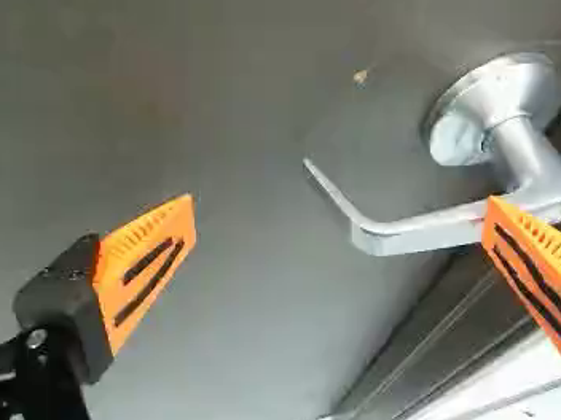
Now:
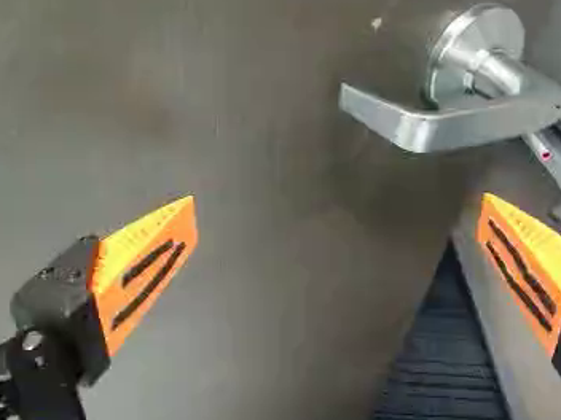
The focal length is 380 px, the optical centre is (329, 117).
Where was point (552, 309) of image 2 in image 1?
on the gripper
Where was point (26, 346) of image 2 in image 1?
on the gripper
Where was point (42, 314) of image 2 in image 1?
on the gripper
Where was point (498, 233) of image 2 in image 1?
on the gripper
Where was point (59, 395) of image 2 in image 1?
on the gripper
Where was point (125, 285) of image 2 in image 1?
on the gripper
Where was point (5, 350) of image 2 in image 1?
on the gripper
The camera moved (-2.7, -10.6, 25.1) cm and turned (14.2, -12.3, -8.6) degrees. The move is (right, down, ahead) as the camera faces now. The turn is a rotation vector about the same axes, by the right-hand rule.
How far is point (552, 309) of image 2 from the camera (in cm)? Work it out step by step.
Match in image 1: it moves with the camera, so can't triangulate
Estimated depth ~ 12.5 cm
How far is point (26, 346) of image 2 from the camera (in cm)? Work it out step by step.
Match in image 1: it moves with the camera, so can't triangulate
Estimated depth ~ 9.9 cm
